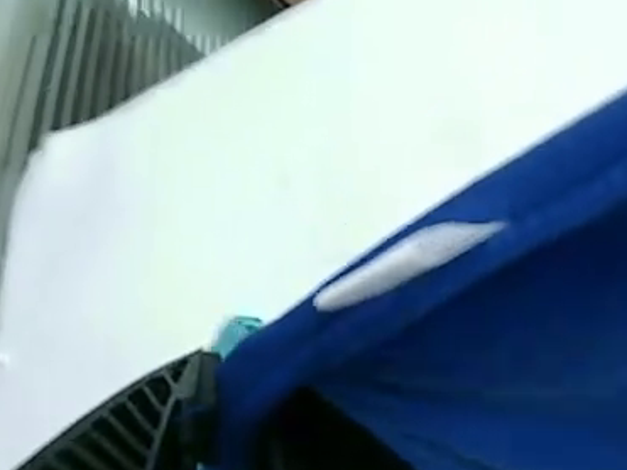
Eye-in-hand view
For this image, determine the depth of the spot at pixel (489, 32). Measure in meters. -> 0.468 meters
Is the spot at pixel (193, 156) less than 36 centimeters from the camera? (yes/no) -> no
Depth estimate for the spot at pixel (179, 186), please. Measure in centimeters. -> 56.3 centimeters
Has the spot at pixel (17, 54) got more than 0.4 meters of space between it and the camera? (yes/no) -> yes
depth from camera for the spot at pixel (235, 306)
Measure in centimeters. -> 47.8 centimeters
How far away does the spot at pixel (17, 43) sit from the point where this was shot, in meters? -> 0.873 meters
